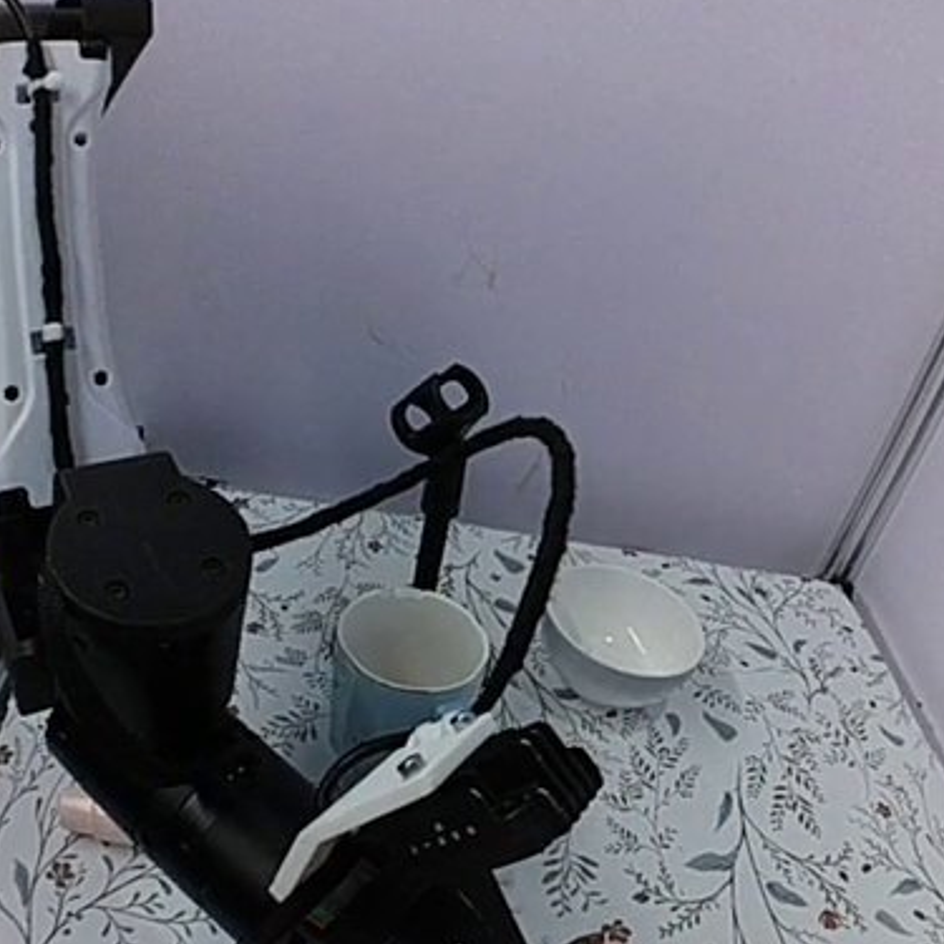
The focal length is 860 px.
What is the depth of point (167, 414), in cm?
73.7
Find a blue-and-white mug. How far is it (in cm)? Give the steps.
Pixel: (409, 648)
Edges: (335, 680), (480, 628)
Apparent size = √((480 − 335)² + (680 − 628)²) = 154 px
Real size ≈ 8.7 cm
Distance = focal length × real size ÷ apparent size = 860 × 8.7 ÷ 154 = 48.6 cm
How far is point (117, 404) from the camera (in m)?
0.283
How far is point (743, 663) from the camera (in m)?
0.702
